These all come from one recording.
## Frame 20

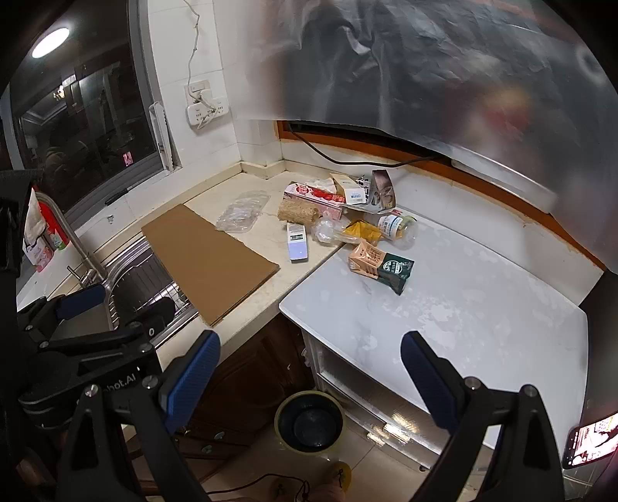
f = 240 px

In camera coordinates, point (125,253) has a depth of 543 mm.
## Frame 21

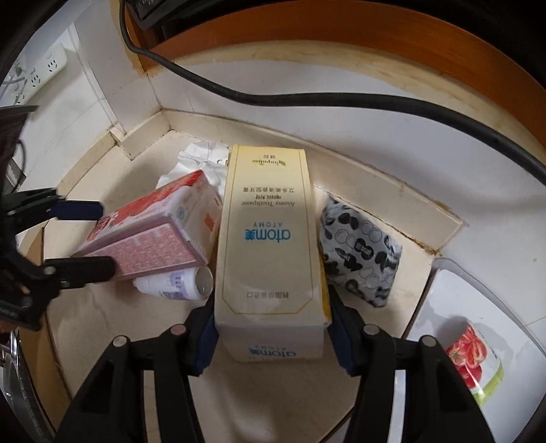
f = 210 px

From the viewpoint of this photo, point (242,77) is 124 mm away.
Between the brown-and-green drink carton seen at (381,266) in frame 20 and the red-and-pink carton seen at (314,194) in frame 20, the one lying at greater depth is the red-and-pink carton.
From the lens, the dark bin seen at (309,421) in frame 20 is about 807 mm away.
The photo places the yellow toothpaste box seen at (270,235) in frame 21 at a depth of 102 mm.
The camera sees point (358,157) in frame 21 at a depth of 123 mm.
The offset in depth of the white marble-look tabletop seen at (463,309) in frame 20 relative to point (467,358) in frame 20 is 60 mm.
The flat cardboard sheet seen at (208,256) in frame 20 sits 471 mm from the camera.
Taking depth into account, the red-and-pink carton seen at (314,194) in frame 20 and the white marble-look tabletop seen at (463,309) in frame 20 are 384 mm apart.
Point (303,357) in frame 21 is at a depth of 97 mm.
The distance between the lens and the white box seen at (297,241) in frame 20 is 432 mm.
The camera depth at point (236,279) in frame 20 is 414 mm.
